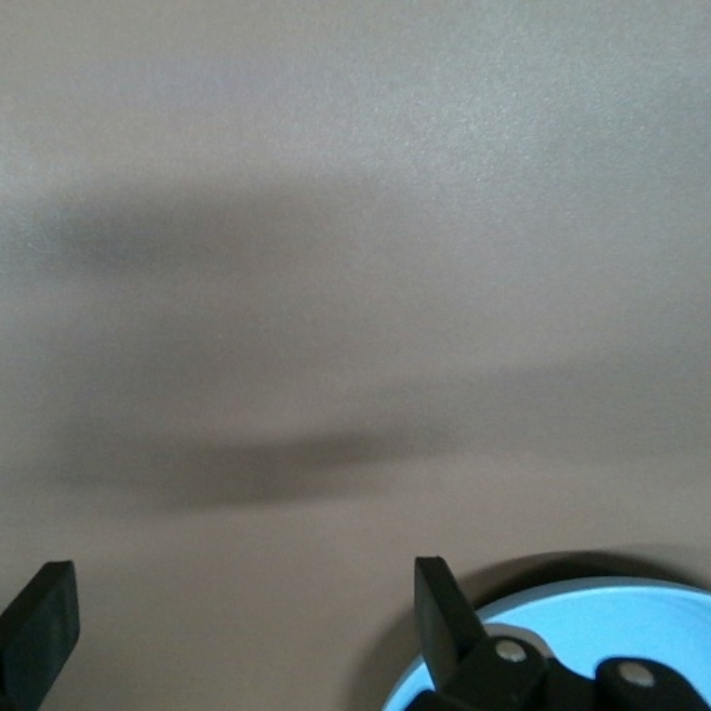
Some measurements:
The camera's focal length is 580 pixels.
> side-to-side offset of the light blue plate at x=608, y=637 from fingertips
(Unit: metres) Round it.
0.15 m right
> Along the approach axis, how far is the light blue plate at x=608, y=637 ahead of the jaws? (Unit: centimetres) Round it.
7 cm
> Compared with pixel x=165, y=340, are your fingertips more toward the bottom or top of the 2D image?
bottom
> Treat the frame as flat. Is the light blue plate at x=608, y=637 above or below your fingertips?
below
